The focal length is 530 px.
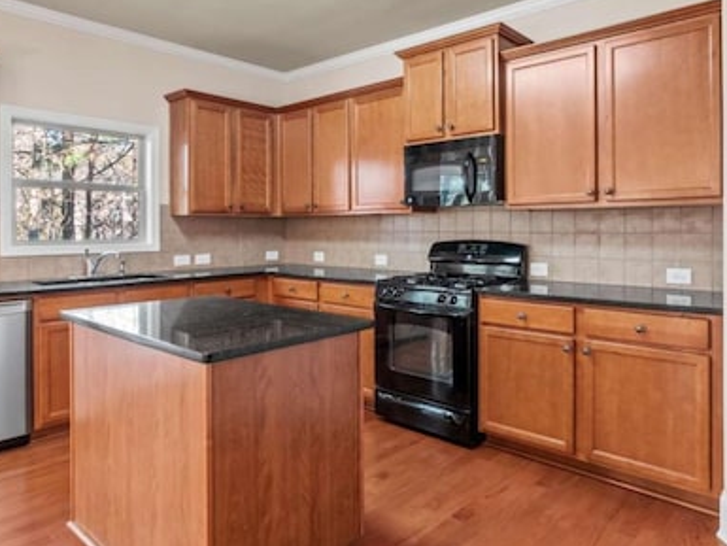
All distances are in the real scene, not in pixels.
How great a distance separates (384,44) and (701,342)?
3.32 meters

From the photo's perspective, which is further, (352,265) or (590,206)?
(352,265)

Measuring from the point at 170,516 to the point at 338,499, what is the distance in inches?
21.3

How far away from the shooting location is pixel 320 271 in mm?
4574

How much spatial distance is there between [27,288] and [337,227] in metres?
2.27

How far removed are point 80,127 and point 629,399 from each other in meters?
4.06

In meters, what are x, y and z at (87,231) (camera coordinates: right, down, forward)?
(-2.02, -0.34, 4.29)

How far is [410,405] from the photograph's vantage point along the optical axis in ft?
11.0

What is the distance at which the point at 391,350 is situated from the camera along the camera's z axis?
137 inches

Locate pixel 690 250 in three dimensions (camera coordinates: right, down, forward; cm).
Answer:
(178, -12, 264)

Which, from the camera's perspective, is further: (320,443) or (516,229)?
(516,229)

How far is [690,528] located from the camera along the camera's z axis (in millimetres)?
2161

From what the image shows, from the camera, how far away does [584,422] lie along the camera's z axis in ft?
8.46

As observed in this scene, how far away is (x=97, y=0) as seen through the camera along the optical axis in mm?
3594

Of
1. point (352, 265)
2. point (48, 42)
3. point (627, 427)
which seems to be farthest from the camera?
point (352, 265)

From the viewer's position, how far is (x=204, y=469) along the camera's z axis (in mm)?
1636

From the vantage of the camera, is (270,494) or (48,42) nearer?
(270,494)

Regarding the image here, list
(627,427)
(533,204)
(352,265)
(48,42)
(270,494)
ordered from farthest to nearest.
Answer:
1. (352,265)
2. (48,42)
3. (533,204)
4. (627,427)
5. (270,494)

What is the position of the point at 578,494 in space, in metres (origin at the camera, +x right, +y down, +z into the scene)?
(1.04, 1.04, 2.50)

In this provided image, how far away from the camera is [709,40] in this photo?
219cm

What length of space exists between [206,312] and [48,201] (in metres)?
2.53

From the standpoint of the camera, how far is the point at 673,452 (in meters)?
2.28

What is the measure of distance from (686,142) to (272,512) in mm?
2361
